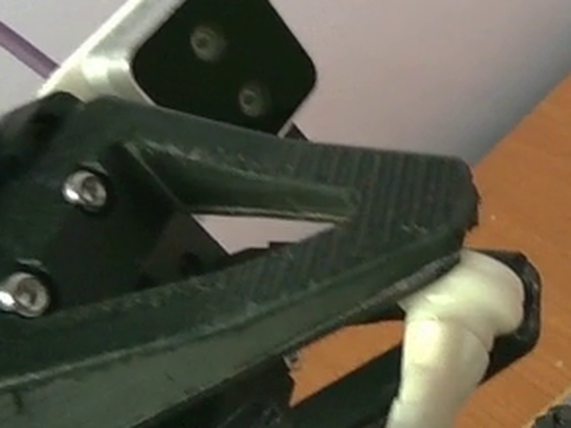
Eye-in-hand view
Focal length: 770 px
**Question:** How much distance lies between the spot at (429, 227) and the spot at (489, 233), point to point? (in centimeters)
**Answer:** 50.7

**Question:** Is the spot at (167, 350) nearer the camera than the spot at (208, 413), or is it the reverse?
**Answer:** spot at (167, 350)

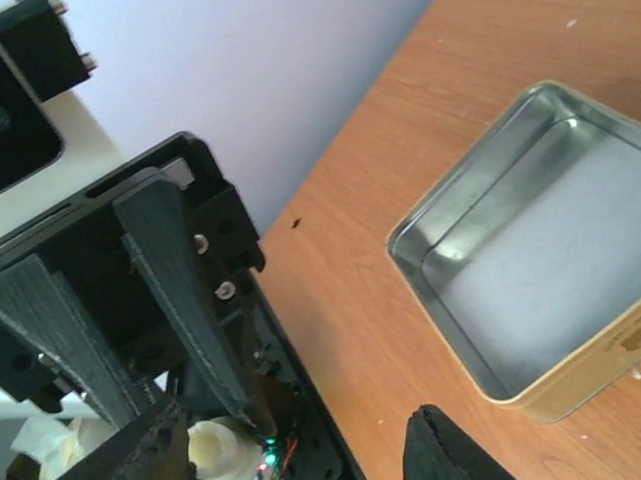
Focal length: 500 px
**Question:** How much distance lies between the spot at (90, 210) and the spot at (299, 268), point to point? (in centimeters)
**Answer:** 47.3

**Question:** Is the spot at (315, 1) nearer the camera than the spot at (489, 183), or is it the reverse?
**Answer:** spot at (489, 183)

